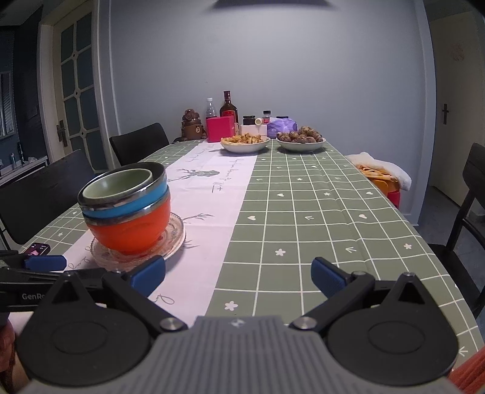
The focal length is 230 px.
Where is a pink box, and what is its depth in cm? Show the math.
Location: (219, 128)
Edges: (207, 130), (234, 128)
Apparent size = √((234 − 207)² + (130 − 128)²) = 27 px
Actual size ≈ 13.0 cm
Depth = focal length × actual size ÷ apparent size = 230 × 13.0 ÷ 27 = 110.7 cm
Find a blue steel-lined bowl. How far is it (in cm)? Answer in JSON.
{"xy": [106, 208], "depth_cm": 22.5}
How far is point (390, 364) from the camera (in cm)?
3.4
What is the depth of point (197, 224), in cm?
38.6
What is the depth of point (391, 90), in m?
1.018
